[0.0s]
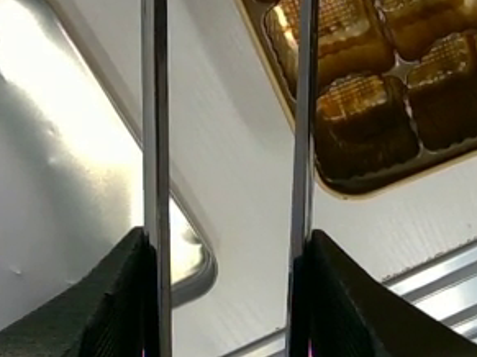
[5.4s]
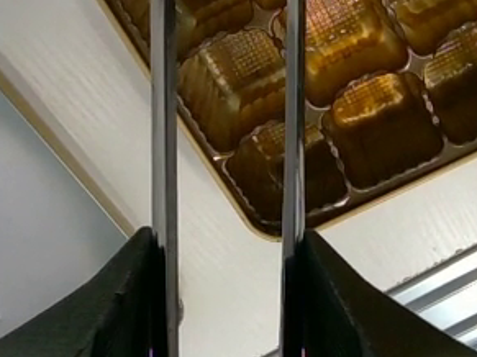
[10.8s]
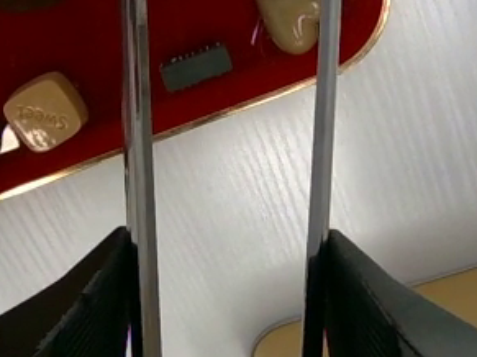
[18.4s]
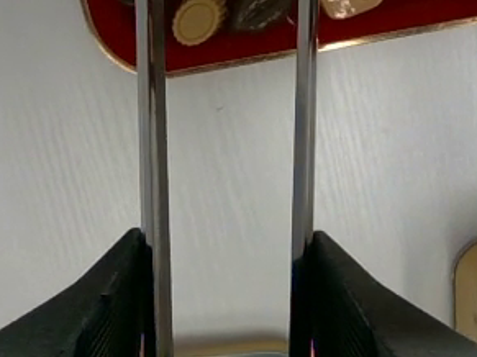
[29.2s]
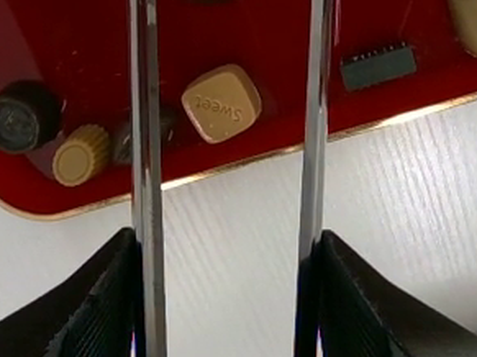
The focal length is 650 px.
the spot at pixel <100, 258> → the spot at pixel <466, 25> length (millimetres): 154
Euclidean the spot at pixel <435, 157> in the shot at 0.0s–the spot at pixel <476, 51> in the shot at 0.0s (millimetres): 55
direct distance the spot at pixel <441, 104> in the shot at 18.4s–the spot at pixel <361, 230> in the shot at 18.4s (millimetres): 69
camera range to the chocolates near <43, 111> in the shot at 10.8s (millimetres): 238
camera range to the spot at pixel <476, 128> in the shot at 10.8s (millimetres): 261
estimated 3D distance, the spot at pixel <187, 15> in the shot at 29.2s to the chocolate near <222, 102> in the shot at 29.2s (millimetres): 36
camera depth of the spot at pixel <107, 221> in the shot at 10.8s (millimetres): 269
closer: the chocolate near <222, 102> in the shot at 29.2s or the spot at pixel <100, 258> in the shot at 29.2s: spot at pixel <100, 258> in the shot at 29.2s
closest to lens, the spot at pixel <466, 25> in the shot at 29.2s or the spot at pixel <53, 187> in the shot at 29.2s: spot at pixel <466, 25> in the shot at 29.2s
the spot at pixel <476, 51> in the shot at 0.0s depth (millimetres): 281
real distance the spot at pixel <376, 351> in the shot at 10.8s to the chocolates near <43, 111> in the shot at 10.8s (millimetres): 180
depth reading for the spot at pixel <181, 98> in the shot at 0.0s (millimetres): 304
